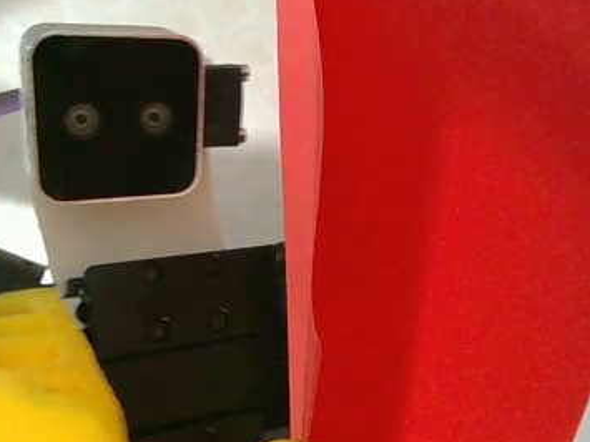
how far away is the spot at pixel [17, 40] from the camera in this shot 0.583 metres.
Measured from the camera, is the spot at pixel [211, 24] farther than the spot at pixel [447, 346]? Yes.
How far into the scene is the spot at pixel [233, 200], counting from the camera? 0.675 metres.
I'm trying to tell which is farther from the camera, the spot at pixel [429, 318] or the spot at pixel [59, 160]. The spot at pixel [59, 160].
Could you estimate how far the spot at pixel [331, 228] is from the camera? 0.106 metres.
